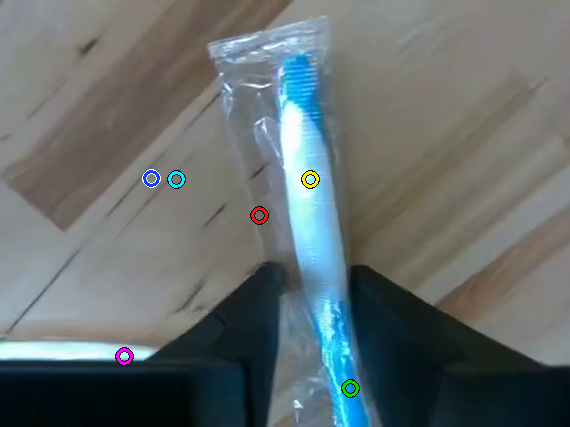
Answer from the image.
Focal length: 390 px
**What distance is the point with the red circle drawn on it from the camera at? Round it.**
The camera is 0.10 meters from the point with the red circle drawn on it.

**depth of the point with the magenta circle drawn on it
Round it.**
It's roughly 0.11 meters from the lens.

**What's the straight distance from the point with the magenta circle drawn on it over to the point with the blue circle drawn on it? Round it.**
approx 0.05 meters

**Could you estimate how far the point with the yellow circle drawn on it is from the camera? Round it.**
About 0.09 meters.

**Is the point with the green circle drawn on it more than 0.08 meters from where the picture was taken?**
yes

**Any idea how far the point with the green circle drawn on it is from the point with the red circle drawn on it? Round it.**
My estimate is 0.05 meters.

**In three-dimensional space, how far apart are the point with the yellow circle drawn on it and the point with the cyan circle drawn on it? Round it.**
That's roughly 0.03 meters.

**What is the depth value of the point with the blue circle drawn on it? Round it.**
0.10 meters.

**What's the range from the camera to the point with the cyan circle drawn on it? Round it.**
Roughly 0.10 meters.

